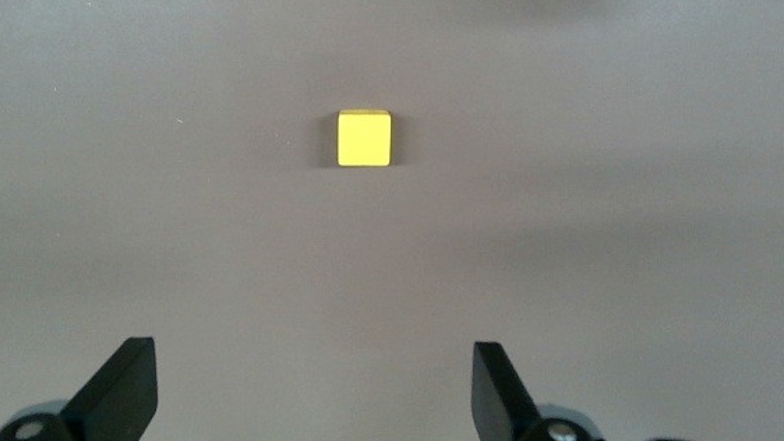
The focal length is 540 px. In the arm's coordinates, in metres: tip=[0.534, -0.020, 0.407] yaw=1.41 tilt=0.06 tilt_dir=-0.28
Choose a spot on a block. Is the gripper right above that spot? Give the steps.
Block: at (364, 137)
Spot straight below the gripper: (342, 156)
Error right in the picture ≈ 0.021 m
Error up in the picture ≈ 0.019 m
Picture right, in the arm's axes = (cos(yaw), sin(yaw)) = (cos(1.41), sin(1.41)) = (0.160, 0.987)
Picture up, in the arm's axes = (-sin(yaw), cos(yaw)) = (-0.987, 0.160)
Move = error right × picture right + error up × picture up = 0.021 × (0.160, 0.987) + 0.019 × (-0.987, 0.160) = (-0.015, 0.024) m
New position = tip + move = (0.534, -0.020) + (-0.015, 0.024) = (0.519, 0.004) m
Length of the move = √((-0.015)² + 0.024²) = 0.028 m
Lined up (within 0.02 m)? 0.028 ≥ 0.02, so no
